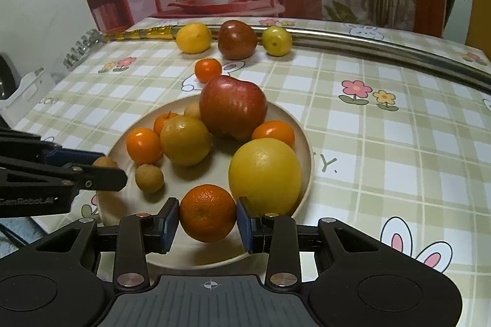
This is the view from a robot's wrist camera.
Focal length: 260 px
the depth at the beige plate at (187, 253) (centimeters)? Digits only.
18.9
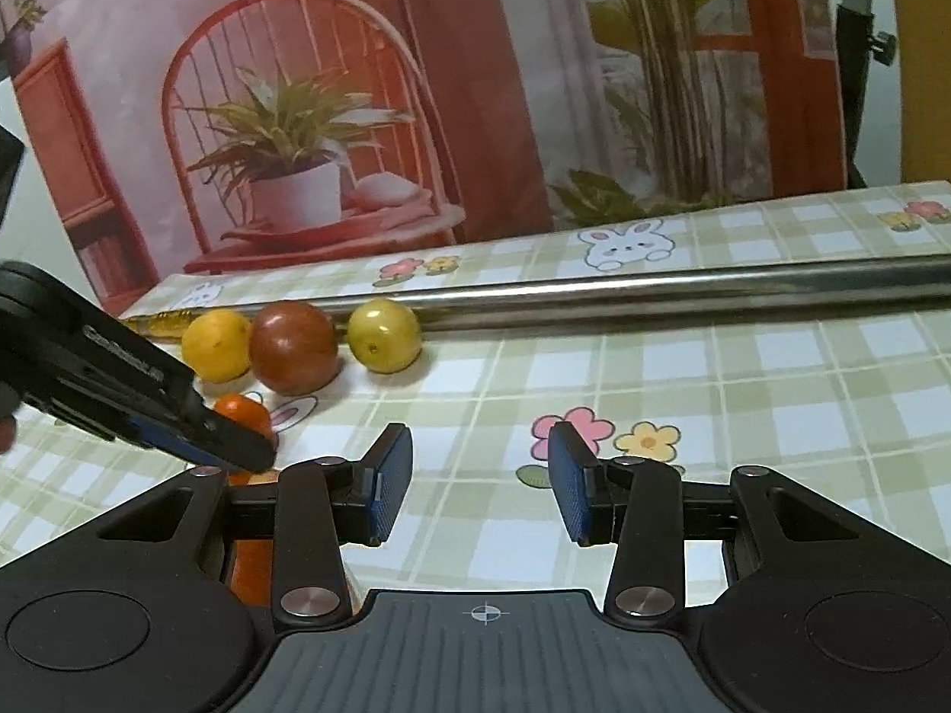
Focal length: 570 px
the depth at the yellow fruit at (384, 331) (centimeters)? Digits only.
34.8
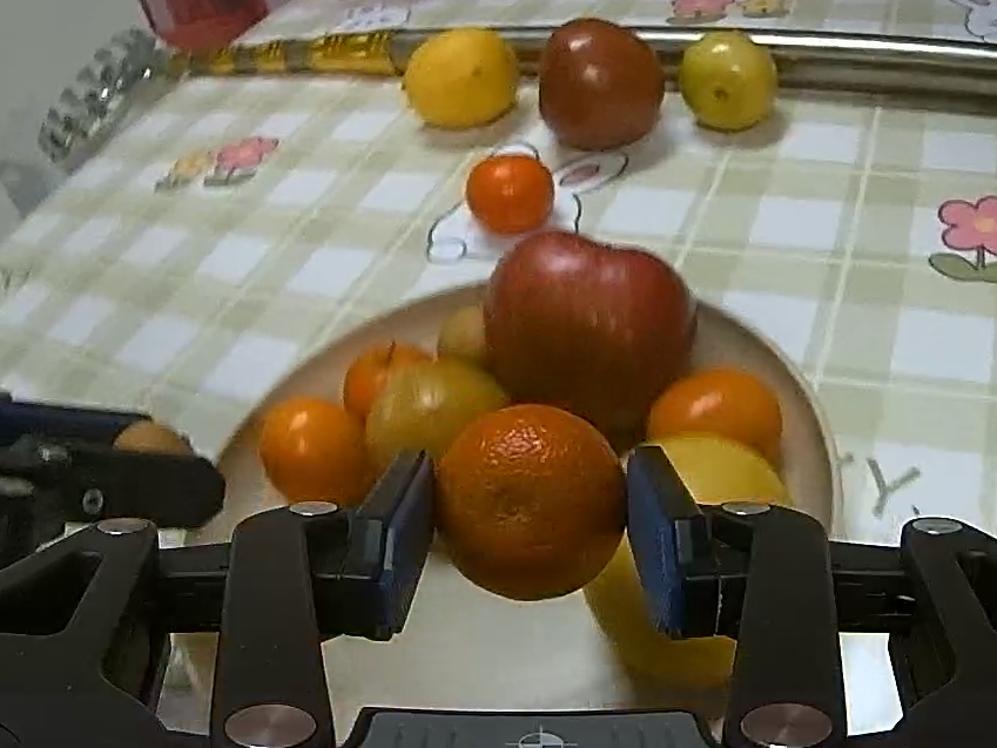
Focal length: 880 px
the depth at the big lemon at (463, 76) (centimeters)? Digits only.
44.4
